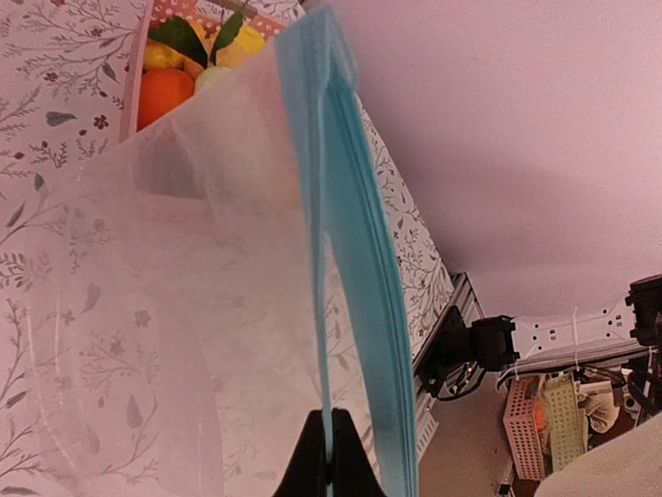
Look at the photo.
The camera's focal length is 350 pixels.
What's the z-distance of the spot at pixel (448, 414) from the camera? Give it in centimeters.
Approximately 56.5 cm.
Less than 100 cm from the camera: is that where the spot at pixel (622, 176) is?
yep
Check which of the spot at pixel (411, 138) and the spot at pixel (253, 304) is farther from the camera.
Probably the spot at pixel (411, 138).
I need to know which is nearer the camera, the spot at pixel (127, 94) or the spot at pixel (448, 291).
The spot at pixel (127, 94) is closest.
What depth does the camera see the spot at pixel (193, 16) at? Give it in centimeters.
The depth is 35.7 cm.
What distance is there between the spot at pixel (448, 291) and the spot at pixel (193, 16)? Give it in centimeters.
64.7 cm
Please estimate how far the spot at pixel (127, 94) lies from the spot at pixel (448, 414). Give it in centimeters.
67.6 cm
Please give distance of the spot at pixel (253, 304) from the spot at pixel (622, 176). Give it in centimeters.
~64.7 cm
